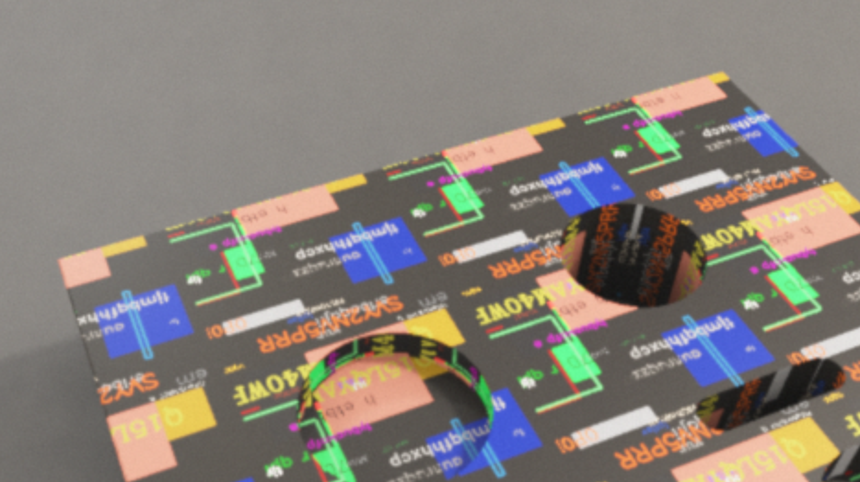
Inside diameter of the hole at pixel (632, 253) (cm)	3.9 centimeters
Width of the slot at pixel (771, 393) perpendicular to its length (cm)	1.0 centimeters
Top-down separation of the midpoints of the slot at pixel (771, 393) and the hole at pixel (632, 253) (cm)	5.4 centimeters
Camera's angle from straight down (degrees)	45°
